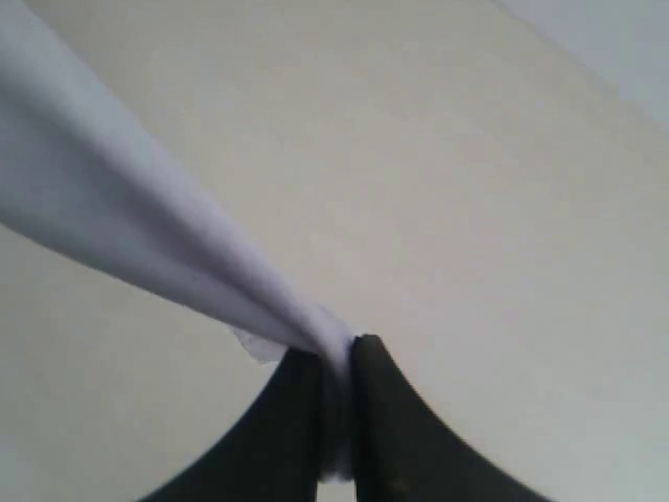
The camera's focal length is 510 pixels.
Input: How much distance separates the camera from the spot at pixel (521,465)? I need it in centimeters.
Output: 41 cm
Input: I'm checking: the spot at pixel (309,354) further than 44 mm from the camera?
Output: yep
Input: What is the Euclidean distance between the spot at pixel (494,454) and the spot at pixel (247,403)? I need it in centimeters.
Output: 20 cm
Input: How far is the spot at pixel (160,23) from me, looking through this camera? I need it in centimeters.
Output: 46 cm
